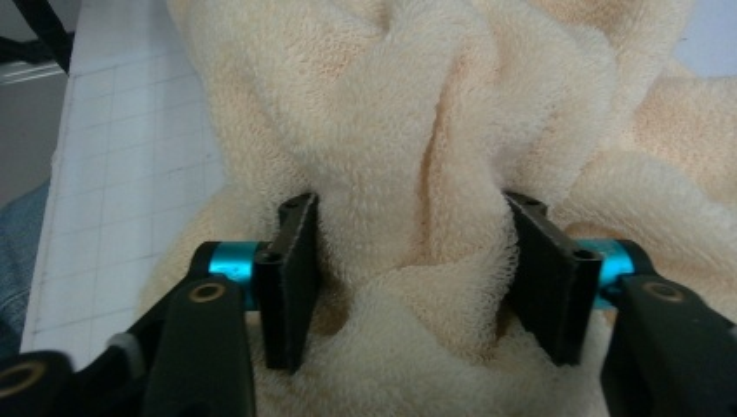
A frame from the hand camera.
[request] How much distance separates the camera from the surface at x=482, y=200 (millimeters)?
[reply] Maybe 91 mm.
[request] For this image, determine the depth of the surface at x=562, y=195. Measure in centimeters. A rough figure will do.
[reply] The surface at x=562, y=195 sits about 11 cm away.
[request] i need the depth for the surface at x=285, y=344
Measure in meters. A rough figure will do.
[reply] It's 0.08 m away.
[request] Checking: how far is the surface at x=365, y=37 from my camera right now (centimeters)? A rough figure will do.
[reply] 10 cm.
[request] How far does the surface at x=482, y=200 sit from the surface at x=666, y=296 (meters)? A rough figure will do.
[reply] Close to 0.04 m.
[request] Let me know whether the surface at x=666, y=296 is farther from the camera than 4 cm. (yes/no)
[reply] Yes.
